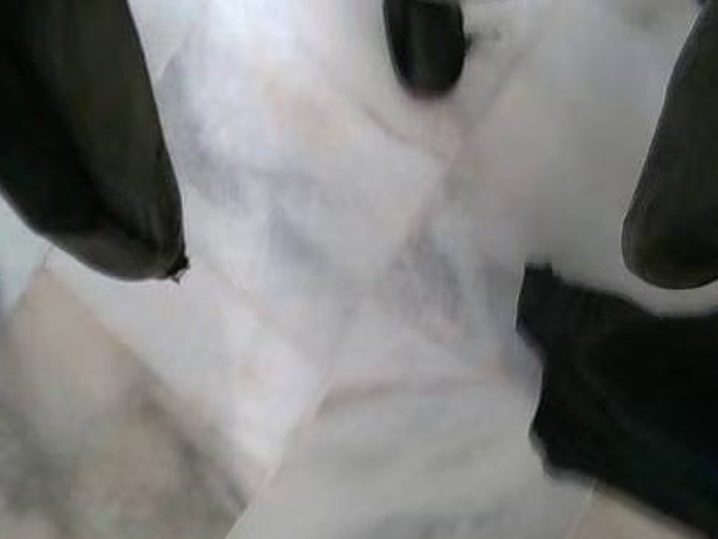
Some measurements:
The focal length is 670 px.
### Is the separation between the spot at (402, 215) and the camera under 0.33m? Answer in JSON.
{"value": false}

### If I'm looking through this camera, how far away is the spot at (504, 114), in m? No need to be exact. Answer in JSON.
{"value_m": 0.63}

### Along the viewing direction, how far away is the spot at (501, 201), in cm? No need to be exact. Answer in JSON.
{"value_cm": 64}

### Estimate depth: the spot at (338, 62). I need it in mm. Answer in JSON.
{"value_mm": 632}

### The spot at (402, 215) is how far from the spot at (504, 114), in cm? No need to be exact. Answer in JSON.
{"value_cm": 13}

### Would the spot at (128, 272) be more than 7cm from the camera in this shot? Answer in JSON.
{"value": true}

